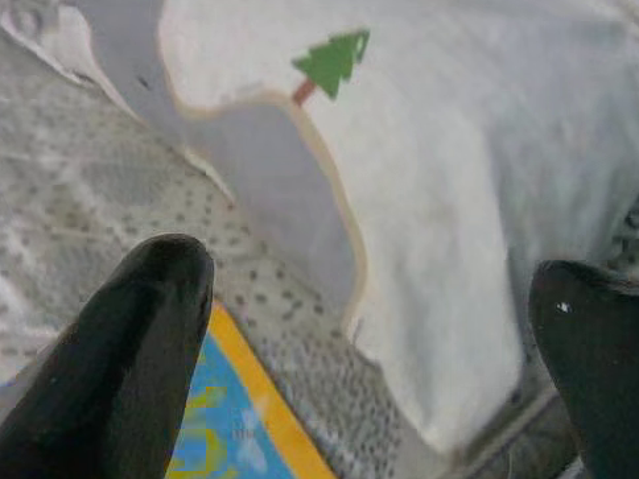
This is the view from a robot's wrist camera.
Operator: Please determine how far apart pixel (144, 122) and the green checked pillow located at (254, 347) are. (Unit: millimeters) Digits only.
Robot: Not in the image.
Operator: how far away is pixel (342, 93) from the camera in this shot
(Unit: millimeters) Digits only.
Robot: 312
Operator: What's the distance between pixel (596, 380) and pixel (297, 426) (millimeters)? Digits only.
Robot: 240
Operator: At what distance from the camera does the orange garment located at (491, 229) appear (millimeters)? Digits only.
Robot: No orange garment visible.
